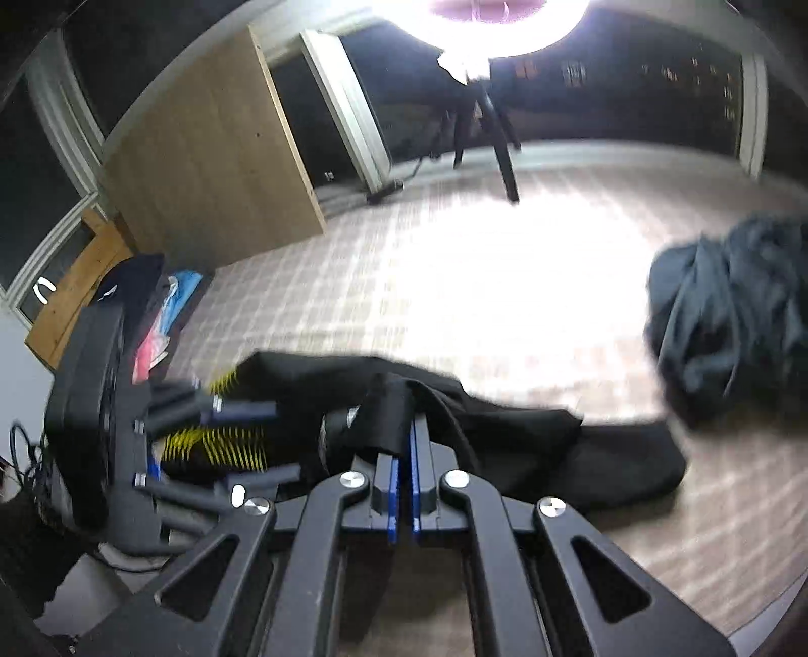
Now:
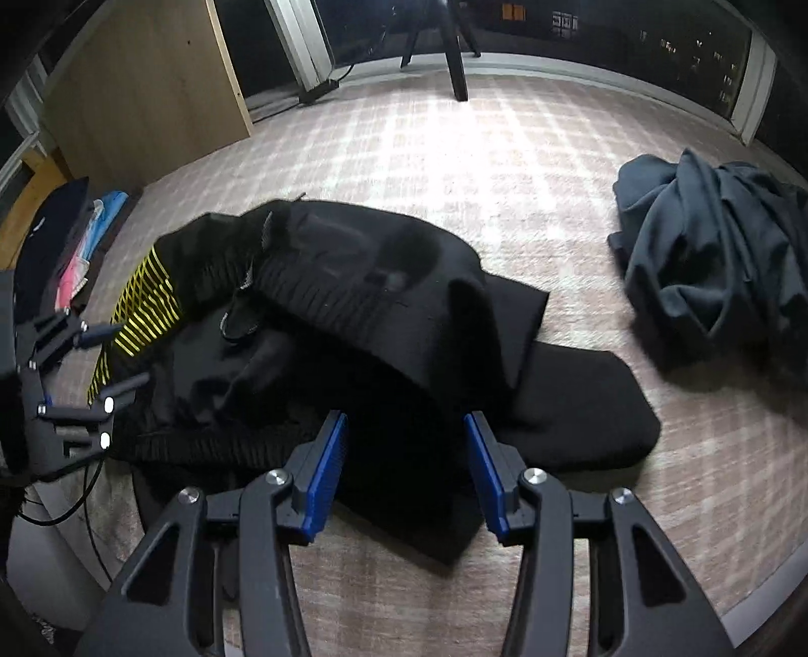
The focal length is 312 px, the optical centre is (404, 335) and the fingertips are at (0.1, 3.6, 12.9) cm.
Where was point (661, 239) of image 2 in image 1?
[684, 326]
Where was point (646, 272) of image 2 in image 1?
[672, 359]
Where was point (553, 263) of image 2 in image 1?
[603, 354]
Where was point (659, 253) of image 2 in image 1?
[681, 340]
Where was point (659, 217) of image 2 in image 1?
[682, 308]
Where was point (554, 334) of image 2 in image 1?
[607, 412]
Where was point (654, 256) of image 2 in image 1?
[679, 342]
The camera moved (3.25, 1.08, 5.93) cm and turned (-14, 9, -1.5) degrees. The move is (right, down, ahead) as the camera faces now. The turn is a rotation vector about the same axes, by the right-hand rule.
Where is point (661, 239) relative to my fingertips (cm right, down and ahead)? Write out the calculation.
In image 1: (684, 326)
Lens distortion: too large to triangulate
Depth: about 13.0 cm
Right of the camera: about 15.1 cm
Down from the camera: about -5.6 cm
From the fingertips = (right, down, depth) - fingertips = (15.1, -5.6, 13.0) - (0.1, 3.6, 12.9) = (15.0, -9.2, 0.1) cm
Between the fingers? no
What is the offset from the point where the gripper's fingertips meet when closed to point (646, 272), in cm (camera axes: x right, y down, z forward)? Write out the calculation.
In image 1: (672, 359)
Lens distortion: too large to triangulate
Depth: about 13.3 cm
Right of the camera: about 13.6 cm
Down from the camera: about -3.5 cm
From the fingertips = (right, down, depth) - fingertips = (13.6, -3.5, 13.3) - (0.1, 3.6, 12.9) = (13.5, -7.1, 0.4) cm
Between the fingers? no
